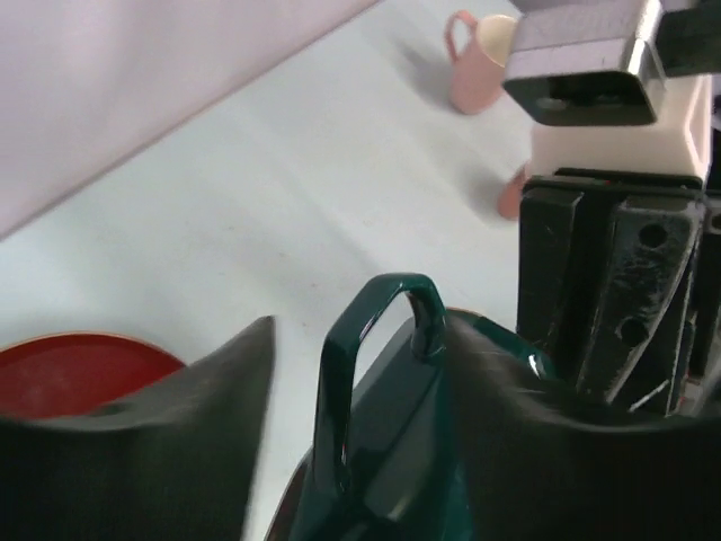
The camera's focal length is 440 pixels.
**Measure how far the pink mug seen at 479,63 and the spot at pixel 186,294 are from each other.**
44.6 cm

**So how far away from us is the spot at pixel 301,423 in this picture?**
47.8 cm

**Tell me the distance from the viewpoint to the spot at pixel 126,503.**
6.1 cm

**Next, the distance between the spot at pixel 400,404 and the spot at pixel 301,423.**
35.1 cm

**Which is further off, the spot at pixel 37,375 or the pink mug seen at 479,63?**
the pink mug seen at 479,63

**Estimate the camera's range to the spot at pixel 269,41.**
54.6 cm

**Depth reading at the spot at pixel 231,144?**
54.2 cm

